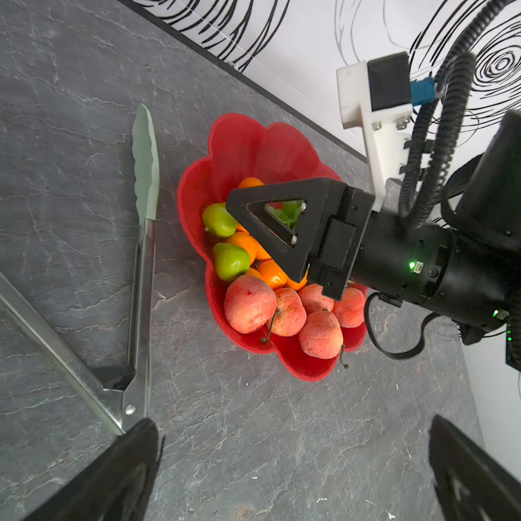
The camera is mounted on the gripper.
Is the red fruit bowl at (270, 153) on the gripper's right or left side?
left
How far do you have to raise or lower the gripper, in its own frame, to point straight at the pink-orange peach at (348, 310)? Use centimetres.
down: 9.5 centimetres
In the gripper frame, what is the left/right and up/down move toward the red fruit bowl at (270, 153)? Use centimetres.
left: 2.4 centimetres and up: 4.5 centimetres
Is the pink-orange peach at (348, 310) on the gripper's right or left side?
right
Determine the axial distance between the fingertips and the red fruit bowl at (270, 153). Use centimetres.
~28.4 centimetres
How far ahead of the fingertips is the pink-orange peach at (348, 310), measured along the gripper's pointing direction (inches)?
~7.9 inches
